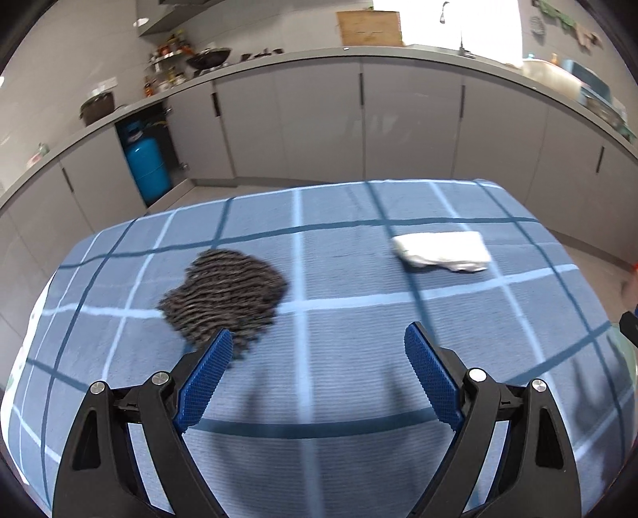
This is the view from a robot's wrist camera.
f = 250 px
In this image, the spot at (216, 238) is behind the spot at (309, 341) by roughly eleven centimetres.
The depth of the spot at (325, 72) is eighty-six centimetres.
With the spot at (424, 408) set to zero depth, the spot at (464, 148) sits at seventy-three centimetres.
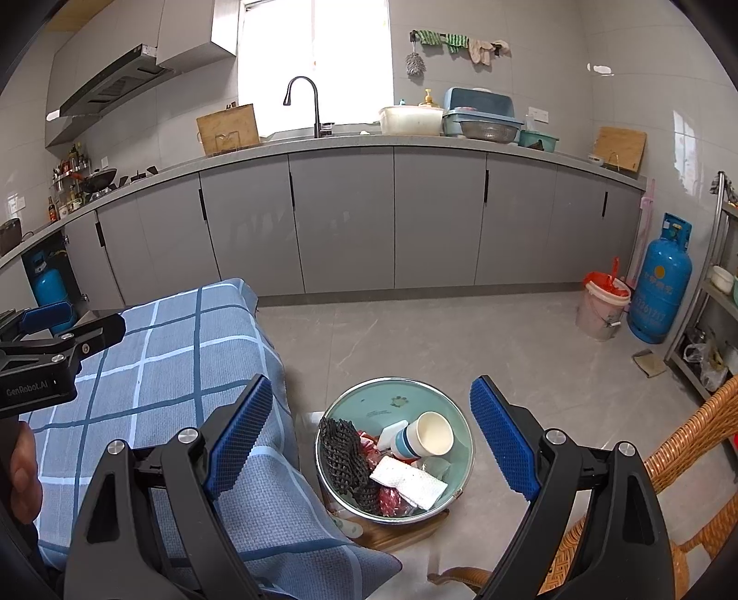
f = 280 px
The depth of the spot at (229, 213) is one hundred thirteen centimetres.
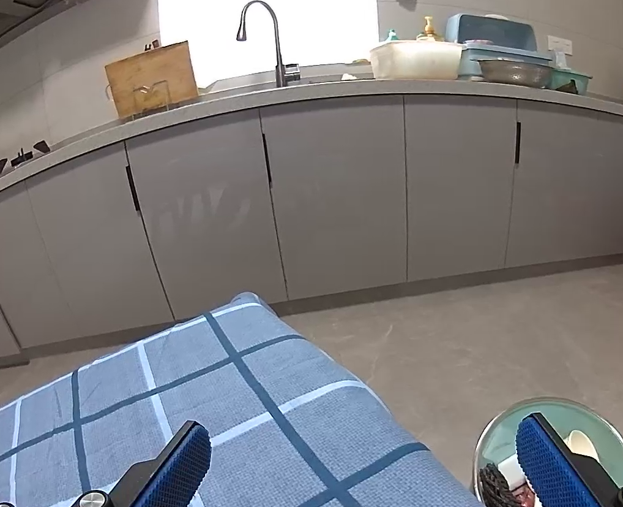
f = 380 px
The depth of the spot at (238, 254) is one hundred twenty-four centimetres.
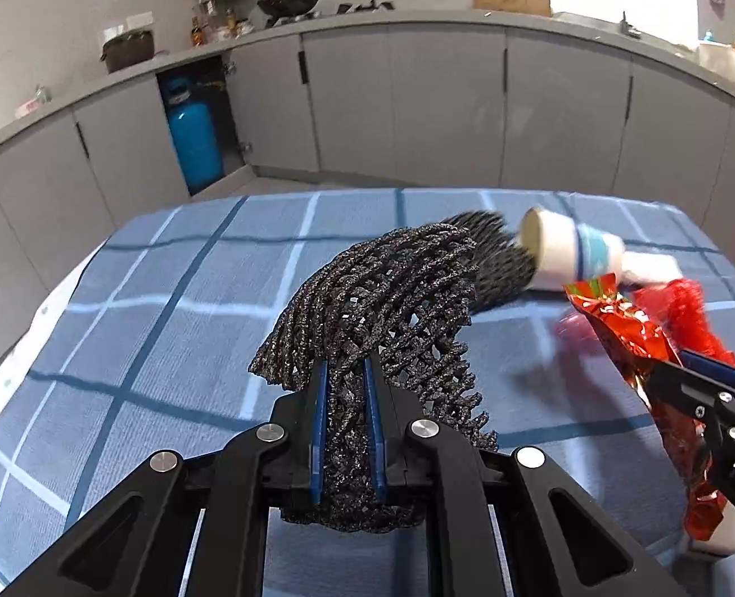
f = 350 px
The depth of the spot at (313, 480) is seven centimetres.
